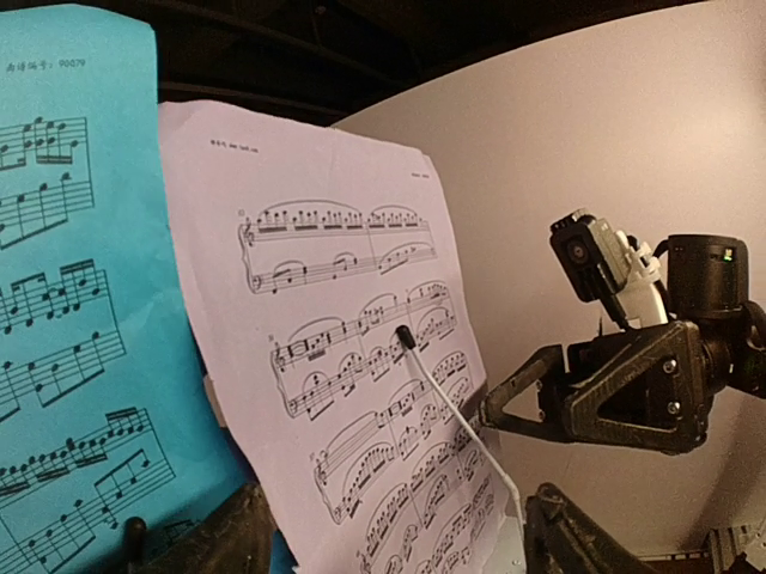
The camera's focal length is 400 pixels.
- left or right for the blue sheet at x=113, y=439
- left
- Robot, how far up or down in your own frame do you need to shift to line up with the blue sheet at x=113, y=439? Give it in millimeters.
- 20 millimetres up
